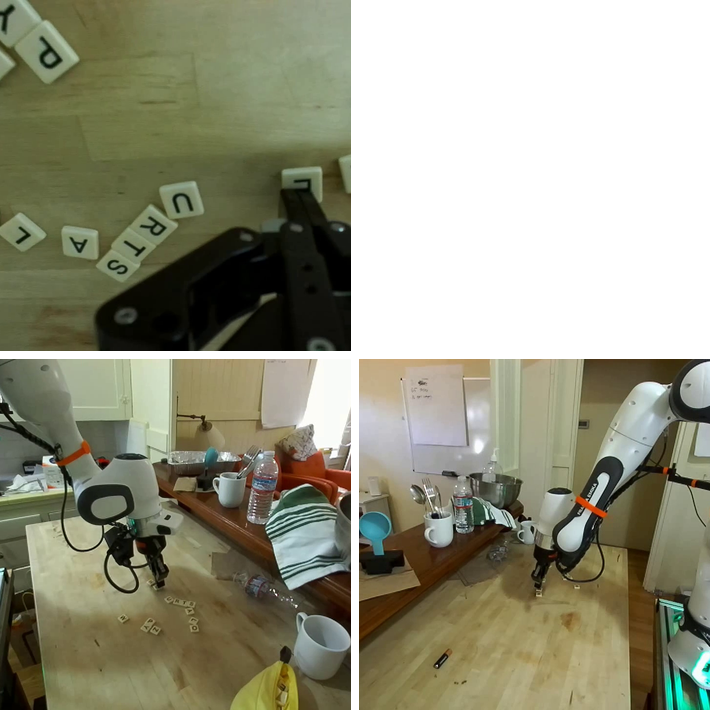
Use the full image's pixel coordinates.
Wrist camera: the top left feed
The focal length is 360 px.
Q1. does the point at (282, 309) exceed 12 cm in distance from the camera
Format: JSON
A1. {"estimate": false}

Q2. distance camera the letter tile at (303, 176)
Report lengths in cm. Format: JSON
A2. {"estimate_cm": 16}

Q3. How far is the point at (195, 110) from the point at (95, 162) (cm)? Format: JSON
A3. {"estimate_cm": 6}

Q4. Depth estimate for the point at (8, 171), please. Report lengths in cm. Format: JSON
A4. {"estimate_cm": 19}

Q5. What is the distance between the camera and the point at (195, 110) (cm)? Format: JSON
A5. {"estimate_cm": 16}

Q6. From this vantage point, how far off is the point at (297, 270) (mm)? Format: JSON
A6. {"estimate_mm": 92}

